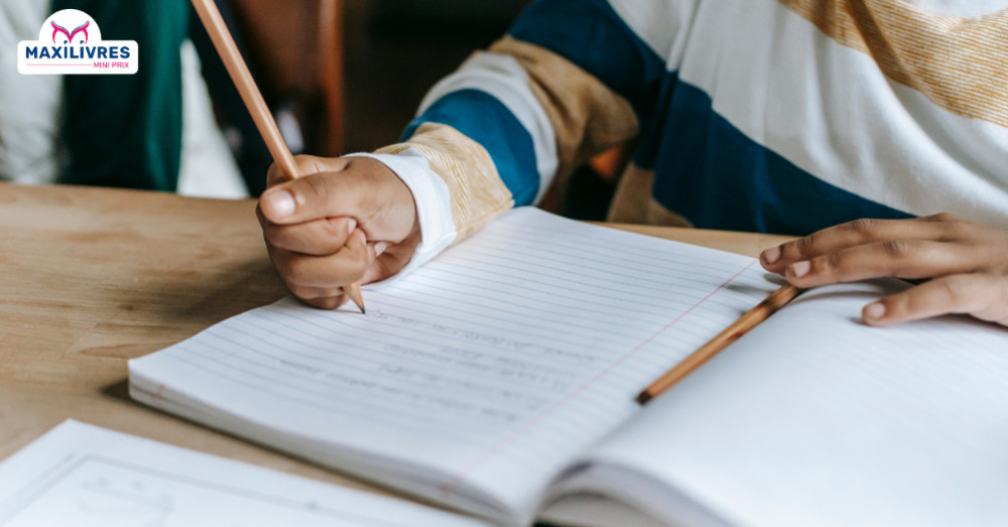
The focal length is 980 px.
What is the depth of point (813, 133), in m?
0.75
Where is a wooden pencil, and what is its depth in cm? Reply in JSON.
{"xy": [720, 341], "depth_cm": 51.5}
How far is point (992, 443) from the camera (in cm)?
45.5
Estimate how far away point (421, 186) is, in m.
0.61
